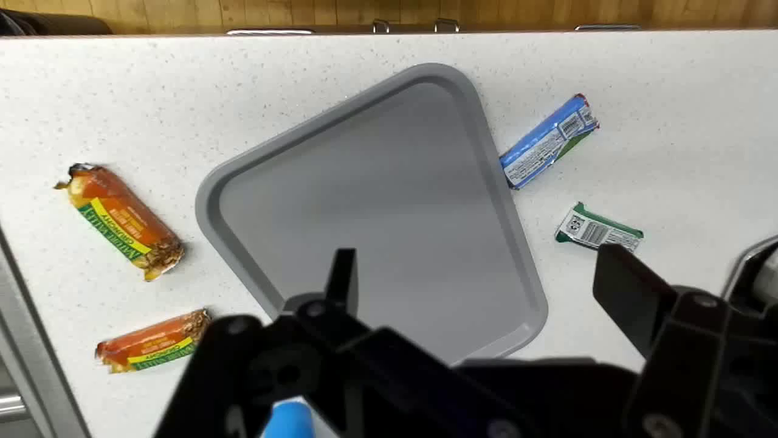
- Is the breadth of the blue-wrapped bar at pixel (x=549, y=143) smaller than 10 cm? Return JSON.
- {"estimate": true}
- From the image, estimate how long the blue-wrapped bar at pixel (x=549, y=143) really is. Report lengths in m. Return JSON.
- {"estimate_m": 0.116}
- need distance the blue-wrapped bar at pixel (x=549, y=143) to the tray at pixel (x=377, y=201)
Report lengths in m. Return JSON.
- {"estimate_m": 0.198}
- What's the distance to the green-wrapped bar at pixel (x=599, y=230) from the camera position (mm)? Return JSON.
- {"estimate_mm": 554}
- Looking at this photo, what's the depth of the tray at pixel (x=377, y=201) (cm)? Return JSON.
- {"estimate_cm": 48.4}
